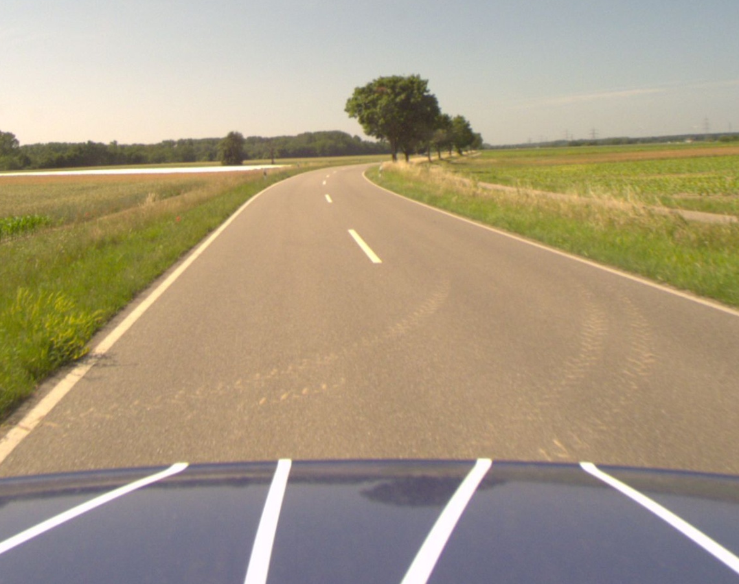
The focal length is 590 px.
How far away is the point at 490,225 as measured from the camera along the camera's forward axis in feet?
45.0

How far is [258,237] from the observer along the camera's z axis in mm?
12280

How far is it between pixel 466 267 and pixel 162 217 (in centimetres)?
929

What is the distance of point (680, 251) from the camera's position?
8.89 m

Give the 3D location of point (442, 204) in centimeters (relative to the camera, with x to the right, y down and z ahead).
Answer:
(213, -266, 1828)

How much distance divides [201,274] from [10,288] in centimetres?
257

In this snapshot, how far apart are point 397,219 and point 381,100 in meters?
48.5

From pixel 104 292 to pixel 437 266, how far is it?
482cm

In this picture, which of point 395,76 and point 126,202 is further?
point 395,76

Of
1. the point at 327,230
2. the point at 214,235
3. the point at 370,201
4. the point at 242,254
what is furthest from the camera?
the point at 370,201

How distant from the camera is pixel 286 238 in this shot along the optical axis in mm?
12151

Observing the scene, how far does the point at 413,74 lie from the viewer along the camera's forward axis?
208 feet

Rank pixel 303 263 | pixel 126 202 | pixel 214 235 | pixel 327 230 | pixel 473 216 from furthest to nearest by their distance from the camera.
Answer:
pixel 126 202
pixel 473 216
pixel 327 230
pixel 214 235
pixel 303 263

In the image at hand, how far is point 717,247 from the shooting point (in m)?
10.1

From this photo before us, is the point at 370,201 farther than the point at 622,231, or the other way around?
the point at 370,201

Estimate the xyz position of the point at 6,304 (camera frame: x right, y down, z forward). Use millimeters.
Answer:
(-4452, 202, 6852)

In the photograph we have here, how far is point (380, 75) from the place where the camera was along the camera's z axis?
62.8 meters

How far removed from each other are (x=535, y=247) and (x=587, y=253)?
1.55 metres

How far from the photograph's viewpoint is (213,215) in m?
14.4

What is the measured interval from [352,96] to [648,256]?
58.1 metres

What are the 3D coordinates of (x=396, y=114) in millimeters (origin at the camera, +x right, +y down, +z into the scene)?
(3060, -20457, 67385)

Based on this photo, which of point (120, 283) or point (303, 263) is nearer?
point (120, 283)

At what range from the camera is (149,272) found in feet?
25.0
